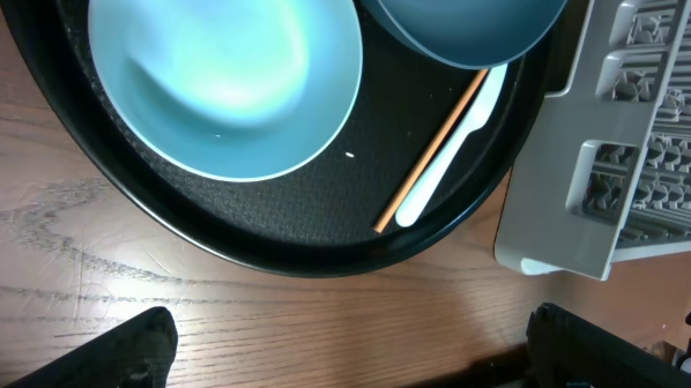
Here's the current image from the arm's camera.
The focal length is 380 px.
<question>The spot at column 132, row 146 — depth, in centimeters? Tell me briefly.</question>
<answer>About 19.4 cm.</answer>
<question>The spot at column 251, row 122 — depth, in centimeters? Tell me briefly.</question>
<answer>About 21.9 cm.</answer>
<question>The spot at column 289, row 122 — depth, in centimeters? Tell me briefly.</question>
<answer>About 22.0 cm.</answer>
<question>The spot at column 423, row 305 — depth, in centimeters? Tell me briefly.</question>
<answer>About 34.5 cm.</answer>
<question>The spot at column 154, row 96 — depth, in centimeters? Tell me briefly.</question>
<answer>About 18.9 cm.</answer>
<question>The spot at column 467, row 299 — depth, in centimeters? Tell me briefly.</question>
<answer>About 37.6 cm.</answer>
